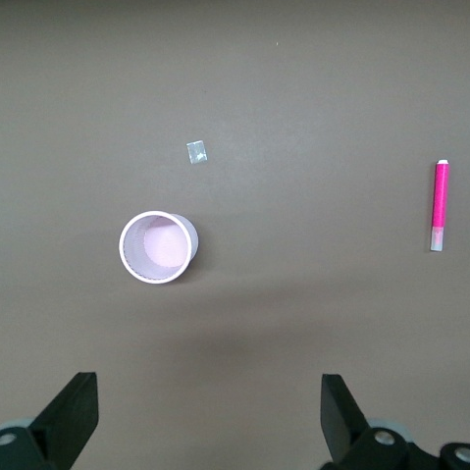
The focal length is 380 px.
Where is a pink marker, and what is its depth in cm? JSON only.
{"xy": [442, 178], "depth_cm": 53.5}
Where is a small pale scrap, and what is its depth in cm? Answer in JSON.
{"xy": [197, 155], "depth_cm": 54.4}
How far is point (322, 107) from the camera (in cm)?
53.4
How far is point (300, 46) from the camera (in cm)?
52.5
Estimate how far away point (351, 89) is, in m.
0.530
